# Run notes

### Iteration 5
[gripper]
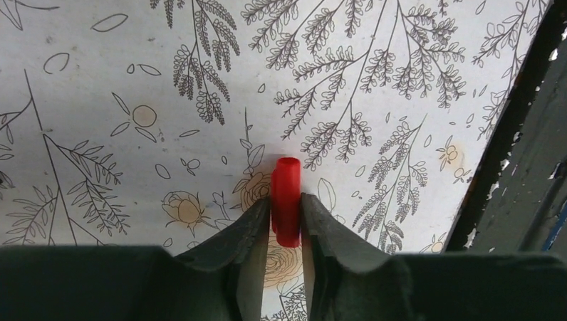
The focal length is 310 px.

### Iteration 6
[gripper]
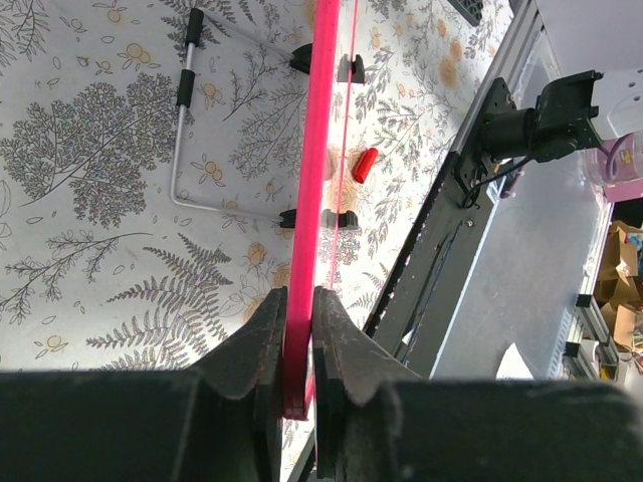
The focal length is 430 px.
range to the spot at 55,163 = 27 cm
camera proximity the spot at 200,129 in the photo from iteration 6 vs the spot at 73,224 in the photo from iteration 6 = the spot at 73,224 in the photo from iteration 6
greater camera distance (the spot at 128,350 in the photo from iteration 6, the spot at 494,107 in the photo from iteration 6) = the spot at 494,107 in the photo from iteration 6

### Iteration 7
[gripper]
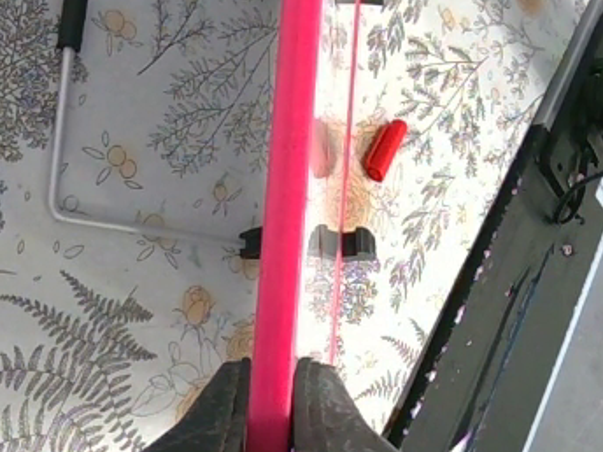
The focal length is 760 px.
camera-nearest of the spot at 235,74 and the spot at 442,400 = the spot at 235,74
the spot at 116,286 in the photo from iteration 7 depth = 34 cm
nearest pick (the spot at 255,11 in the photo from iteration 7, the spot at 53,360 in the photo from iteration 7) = the spot at 53,360 in the photo from iteration 7
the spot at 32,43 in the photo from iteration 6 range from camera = 26 cm
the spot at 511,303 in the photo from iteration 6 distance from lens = 69 cm
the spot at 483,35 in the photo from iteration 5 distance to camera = 13 cm
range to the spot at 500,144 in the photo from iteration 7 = 55 cm
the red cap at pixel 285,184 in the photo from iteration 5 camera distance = 14 cm
